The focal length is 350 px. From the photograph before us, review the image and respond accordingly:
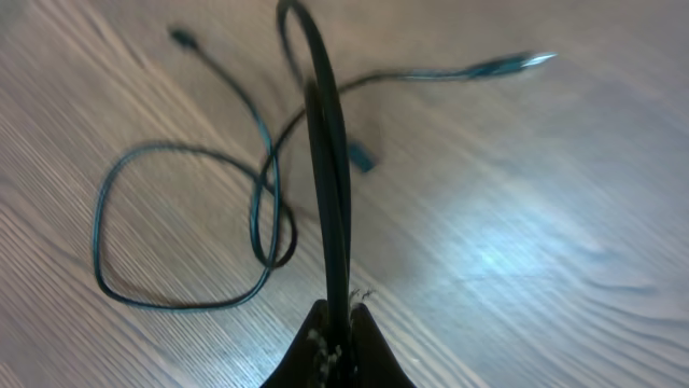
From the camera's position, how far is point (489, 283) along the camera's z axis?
0.244m

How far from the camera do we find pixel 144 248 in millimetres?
284

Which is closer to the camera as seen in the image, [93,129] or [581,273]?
[581,273]

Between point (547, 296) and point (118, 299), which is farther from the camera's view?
point (118, 299)

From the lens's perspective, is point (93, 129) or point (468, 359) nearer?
point (468, 359)

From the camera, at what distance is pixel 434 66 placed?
0.825 ft

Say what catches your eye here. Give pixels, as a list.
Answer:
- separate black cord [324, 141]

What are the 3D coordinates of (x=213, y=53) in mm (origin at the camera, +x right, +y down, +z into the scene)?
(-105, -113, 277)

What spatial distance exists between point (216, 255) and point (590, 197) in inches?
10.79

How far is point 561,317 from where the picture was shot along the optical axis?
23.7 centimetres

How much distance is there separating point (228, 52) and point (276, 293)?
0.631 feet

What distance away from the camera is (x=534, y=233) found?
0.240 metres

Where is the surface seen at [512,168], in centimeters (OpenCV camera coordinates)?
(11.6, -1.8, 24.3)

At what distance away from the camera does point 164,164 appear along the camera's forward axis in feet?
0.925

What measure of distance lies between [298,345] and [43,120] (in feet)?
1.162

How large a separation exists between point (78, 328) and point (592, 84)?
441mm

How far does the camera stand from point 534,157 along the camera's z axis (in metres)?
0.241

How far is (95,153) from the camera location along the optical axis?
29.1cm
